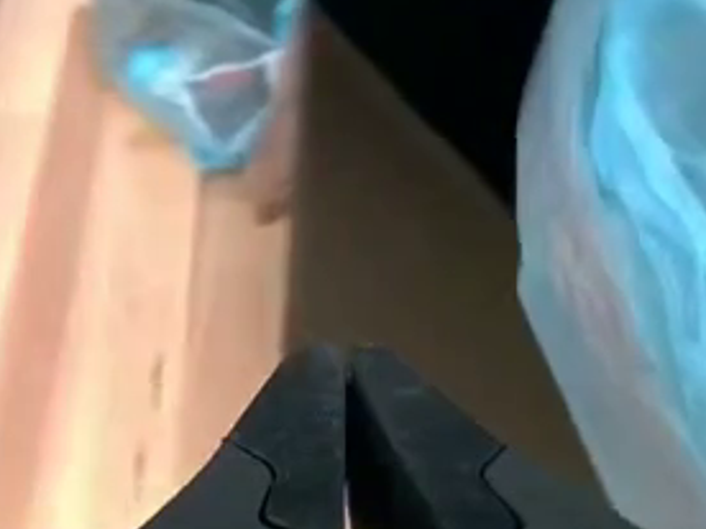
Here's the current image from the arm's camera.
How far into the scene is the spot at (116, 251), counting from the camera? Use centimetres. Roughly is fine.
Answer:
42
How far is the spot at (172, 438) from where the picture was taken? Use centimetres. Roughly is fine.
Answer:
38
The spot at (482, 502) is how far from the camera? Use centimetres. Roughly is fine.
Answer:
7
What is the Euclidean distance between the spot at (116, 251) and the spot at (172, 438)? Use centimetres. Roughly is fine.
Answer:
10
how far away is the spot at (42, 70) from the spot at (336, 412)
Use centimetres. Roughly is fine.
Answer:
44
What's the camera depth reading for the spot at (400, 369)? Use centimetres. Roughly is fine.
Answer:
10
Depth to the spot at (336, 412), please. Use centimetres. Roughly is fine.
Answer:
8
